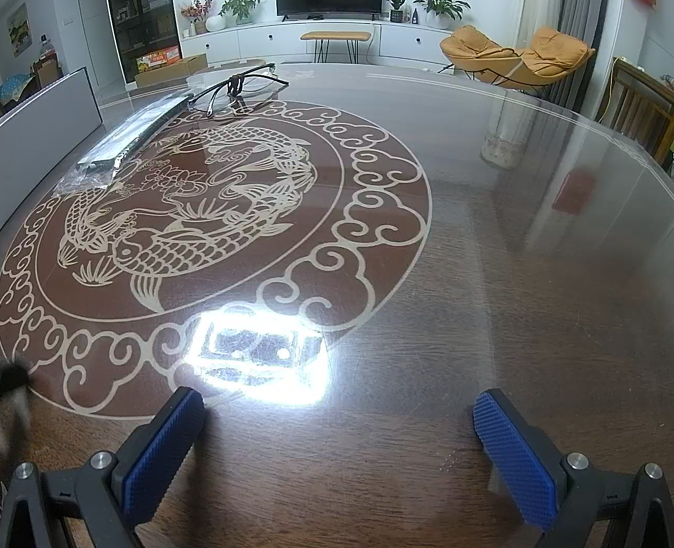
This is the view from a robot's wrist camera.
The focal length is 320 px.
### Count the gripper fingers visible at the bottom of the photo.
There are two gripper fingers.

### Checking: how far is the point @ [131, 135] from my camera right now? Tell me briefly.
From the lens, the point @ [131, 135] is about 25.5 cm away.

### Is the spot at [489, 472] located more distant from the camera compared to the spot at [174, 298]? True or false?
false

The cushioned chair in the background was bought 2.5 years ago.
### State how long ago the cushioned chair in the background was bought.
The cushioned chair was bought 2.5 years ago.

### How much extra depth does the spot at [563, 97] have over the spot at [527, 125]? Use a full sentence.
The distance from the camera to the spot at [563, 97] minus the distance to the spot at [527, 125] comes out to 139.3 cm.

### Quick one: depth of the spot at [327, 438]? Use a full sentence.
The distance from the camera to the spot at [327, 438] is 10.0 cm.

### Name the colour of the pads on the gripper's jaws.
Blue.

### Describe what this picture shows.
A gripper is held over a shiny wooden table with a round decorative fish design, with a living room in the background.

